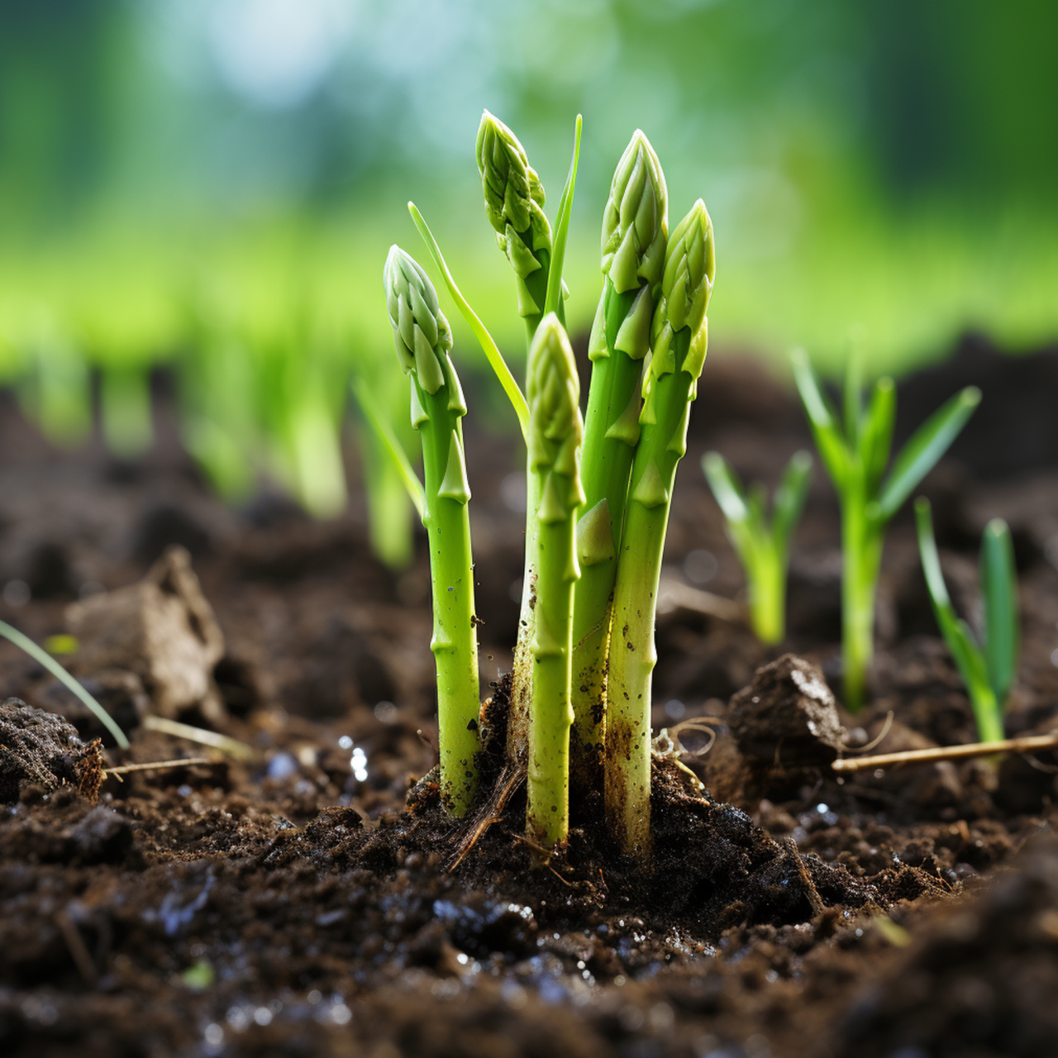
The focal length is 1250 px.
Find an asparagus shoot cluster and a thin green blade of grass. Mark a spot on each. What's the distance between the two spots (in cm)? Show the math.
Asparagus shoot cluster: at (565, 483), depth ≈ 29.6 cm
Thin green blade of grass: at (475, 325), depth ≈ 32.1 cm
Offset across the image ≈ 4.7 cm
Depth offset = 32.1 − 29.6 = 2.5 cm
Distance = √(offset across the image² + depth offset²) = √(4.7² + 2.5²) = 5.3 cm
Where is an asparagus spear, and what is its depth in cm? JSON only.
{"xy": [529, 274], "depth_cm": 32.8}
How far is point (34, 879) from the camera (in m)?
0.294
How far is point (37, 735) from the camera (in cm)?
35.6
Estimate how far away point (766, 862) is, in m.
0.341
